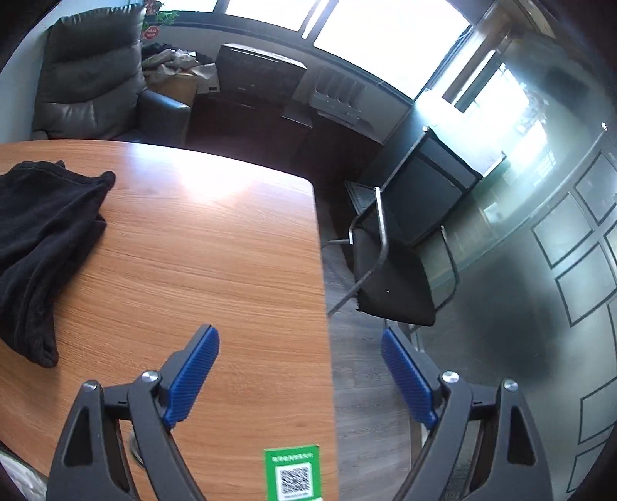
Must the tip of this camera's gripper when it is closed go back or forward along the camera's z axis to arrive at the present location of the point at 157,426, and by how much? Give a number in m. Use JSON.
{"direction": "back", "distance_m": 0.082}

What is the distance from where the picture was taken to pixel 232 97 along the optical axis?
109.7 centimetres

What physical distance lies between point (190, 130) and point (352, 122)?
106.0 cm

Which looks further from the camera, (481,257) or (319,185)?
(319,185)

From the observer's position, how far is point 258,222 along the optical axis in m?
0.434

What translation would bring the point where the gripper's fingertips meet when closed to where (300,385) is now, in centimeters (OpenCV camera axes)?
(-0.3, 13.8, 17.8)

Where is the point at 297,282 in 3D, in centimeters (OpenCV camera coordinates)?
(-0.7, 3.3, 40.3)

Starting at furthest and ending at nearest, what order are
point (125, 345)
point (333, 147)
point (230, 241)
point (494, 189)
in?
point (333, 147) > point (494, 189) > point (230, 241) > point (125, 345)

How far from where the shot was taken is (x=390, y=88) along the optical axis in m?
1.427

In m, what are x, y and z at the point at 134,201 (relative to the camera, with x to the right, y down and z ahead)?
(-0.306, -0.112, 0.346)

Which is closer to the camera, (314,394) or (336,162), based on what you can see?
(314,394)

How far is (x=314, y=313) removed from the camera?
38.2cm

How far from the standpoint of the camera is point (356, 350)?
125.4cm

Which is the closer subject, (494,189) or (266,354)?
(266,354)

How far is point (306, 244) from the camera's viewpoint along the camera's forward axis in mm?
453

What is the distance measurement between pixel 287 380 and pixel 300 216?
1.051 ft

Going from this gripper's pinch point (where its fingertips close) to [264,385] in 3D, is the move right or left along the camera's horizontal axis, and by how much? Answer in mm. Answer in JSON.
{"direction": "left", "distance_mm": 51}

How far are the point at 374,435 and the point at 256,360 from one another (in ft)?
3.842

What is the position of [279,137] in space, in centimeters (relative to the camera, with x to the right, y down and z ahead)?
(-13.5, -77.1, 130.9)

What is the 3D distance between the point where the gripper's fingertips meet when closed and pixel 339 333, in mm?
1209

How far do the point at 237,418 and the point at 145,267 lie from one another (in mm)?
249

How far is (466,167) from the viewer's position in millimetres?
961

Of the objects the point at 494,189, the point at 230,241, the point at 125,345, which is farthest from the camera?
the point at 494,189

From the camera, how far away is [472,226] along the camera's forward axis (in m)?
1.151

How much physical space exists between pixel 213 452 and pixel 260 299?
0.236m

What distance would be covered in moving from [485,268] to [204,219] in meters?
1.364

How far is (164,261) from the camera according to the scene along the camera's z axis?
319 mm
